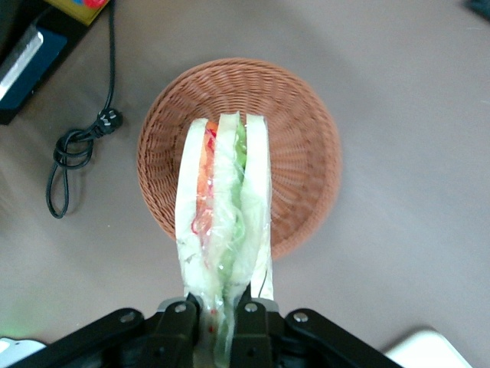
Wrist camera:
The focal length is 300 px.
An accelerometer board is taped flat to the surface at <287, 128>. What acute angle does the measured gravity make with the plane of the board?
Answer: 88 deg
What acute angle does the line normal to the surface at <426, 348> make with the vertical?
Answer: 0 deg
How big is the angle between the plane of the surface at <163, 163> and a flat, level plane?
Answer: 57 deg
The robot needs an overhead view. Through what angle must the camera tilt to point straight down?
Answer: 11 deg
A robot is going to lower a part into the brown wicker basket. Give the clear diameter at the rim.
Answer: 10.6 in
